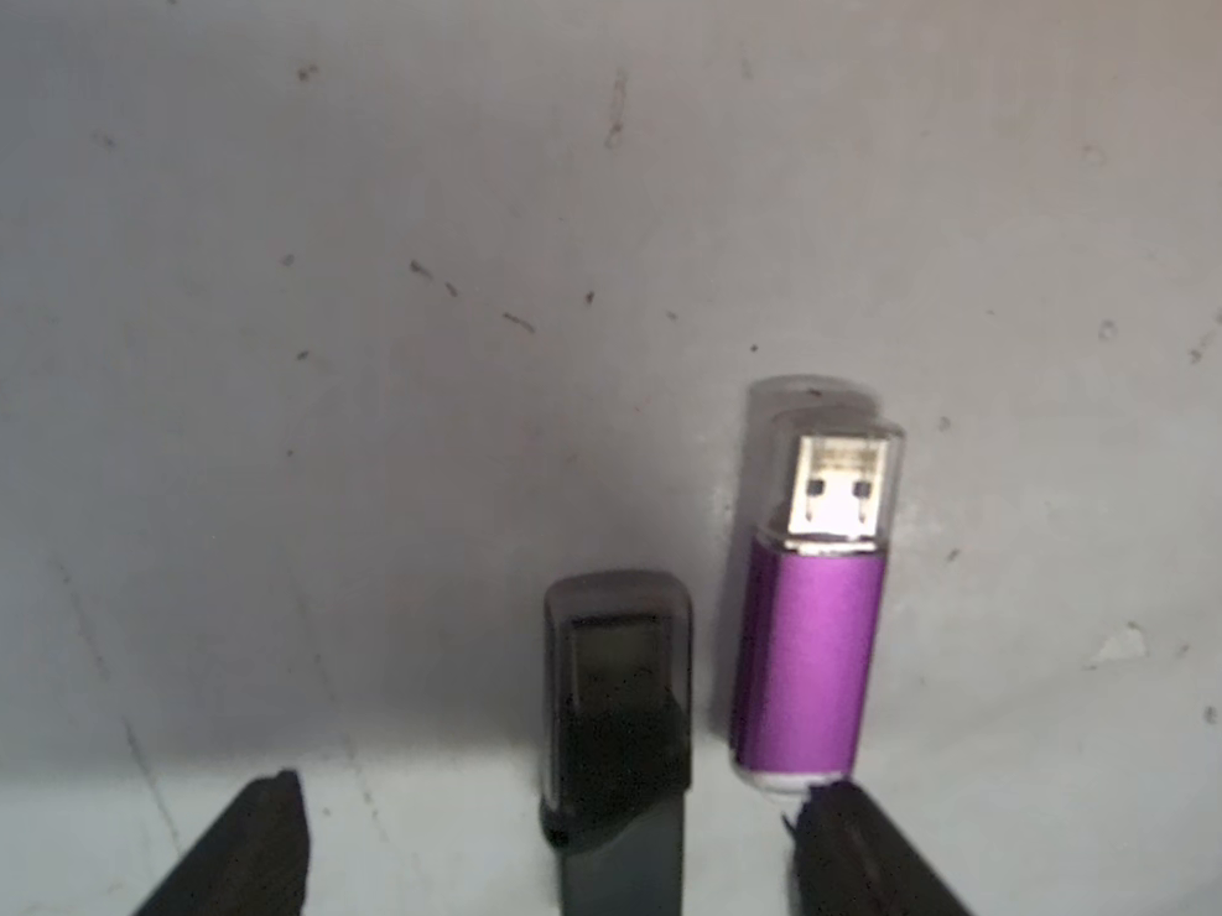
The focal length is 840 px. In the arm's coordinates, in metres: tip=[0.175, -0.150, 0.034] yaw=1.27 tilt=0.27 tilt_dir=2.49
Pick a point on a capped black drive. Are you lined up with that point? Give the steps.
Capped black drive: pixel (618, 760)
Going straight down, the gripper lands at: (555, 748)
Error right in the picture ≈ 0.008 m
Error up in the picture ≈ -0.003 m
Picture right, in the arm's axes = (cos(yaw), sin(yaw)) = (cos(1.27), sin(1.27)) = (0.296, 0.955)
Picture up, in the arm's axes = (-sin(yaw), cos(yaw)) = (-0.955, 0.296)
Move = error right · picture right + error up · picture up = 0.008 · (0.296, 0.955) + (-0.003) · (-0.955, 0.296) = (0.005, 0.007) m
Goal = tip + move = (0.175, -0.150) + (0.005, 0.007) = (0.180, -0.143) m
Length of the move = √(0.005² + 0.007²) = 0.009 m
Lined up (within 0.02 m)? 0.009 < 0.02, so yes
